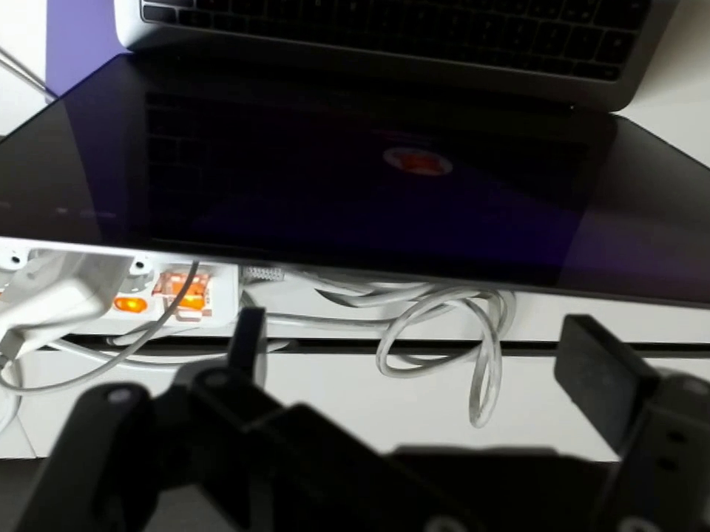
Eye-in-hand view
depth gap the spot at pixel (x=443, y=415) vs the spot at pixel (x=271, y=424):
42.9 centimeters
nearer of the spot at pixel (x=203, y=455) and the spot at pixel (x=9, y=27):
The spot at pixel (x=203, y=455)
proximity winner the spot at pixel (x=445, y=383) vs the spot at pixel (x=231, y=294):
The spot at pixel (x=231, y=294)
